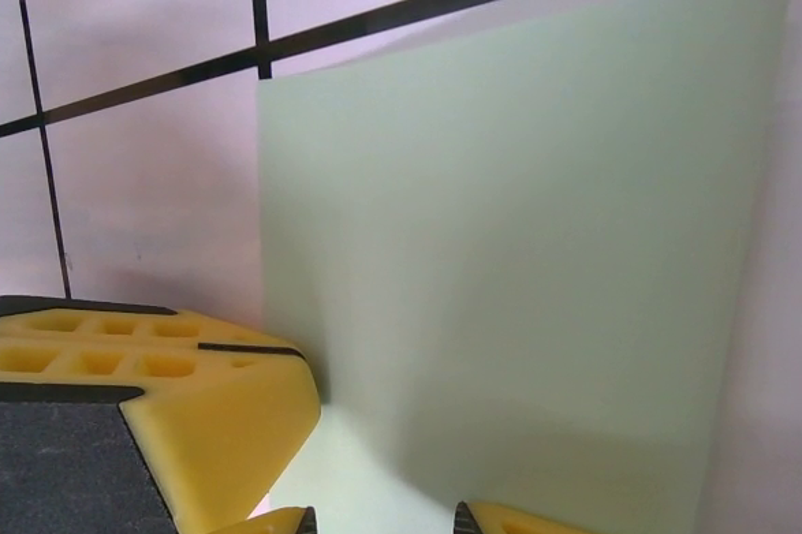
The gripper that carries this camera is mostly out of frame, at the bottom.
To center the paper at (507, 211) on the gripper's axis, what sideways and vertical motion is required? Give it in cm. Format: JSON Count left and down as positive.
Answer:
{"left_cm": -1.9, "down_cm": -5.1}
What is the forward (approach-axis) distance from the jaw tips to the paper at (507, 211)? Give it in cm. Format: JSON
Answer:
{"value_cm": 1.9}
